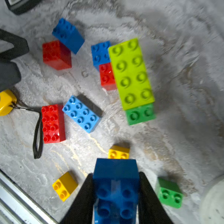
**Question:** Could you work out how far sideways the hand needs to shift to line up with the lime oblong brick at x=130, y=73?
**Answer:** right: 1.3 cm

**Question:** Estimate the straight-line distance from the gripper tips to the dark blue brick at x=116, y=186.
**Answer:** 1.3 cm

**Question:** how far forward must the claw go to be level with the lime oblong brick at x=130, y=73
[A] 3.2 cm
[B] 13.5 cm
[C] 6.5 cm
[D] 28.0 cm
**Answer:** C

